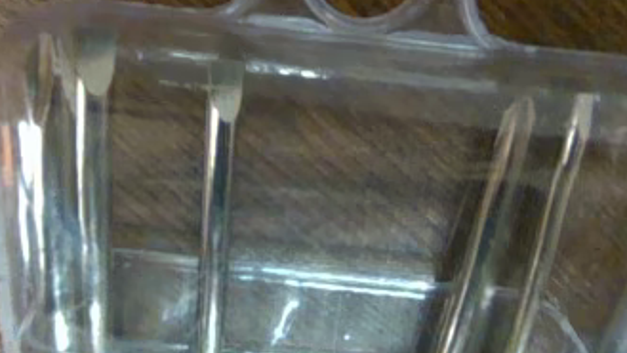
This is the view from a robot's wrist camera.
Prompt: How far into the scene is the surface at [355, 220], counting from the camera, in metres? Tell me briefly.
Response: Looking through the camera, the surface at [355, 220] is about 0.080 m away.

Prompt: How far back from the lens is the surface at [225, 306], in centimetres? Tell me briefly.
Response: The camera is separated from the surface at [225, 306] by 8.2 cm.

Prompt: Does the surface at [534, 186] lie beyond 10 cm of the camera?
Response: Nope

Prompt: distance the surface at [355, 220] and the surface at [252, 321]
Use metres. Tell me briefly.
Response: The distance from the surface at [355, 220] to the surface at [252, 321] is 0.020 m.

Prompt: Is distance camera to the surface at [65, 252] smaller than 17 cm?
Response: Yep

